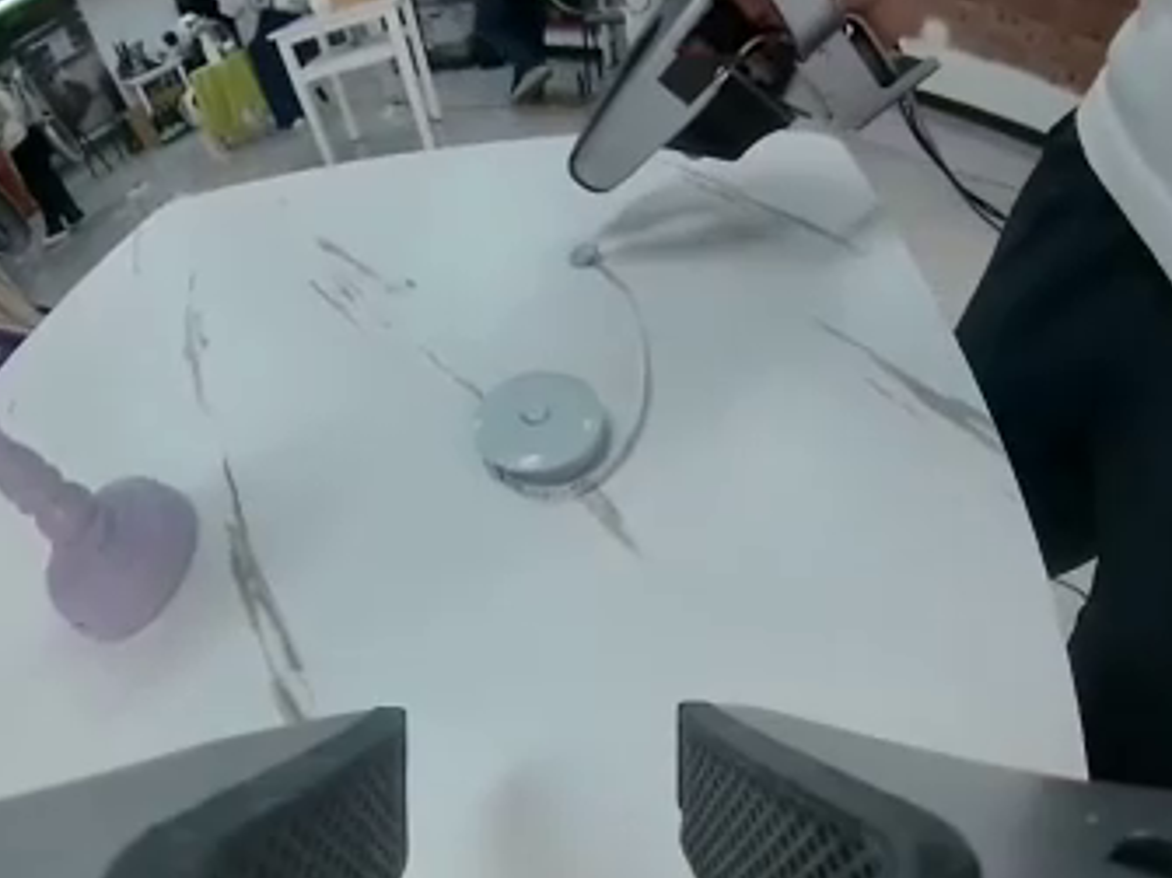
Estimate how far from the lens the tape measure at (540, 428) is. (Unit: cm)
That's 21.2 cm.
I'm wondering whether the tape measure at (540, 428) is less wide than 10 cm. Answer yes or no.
yes
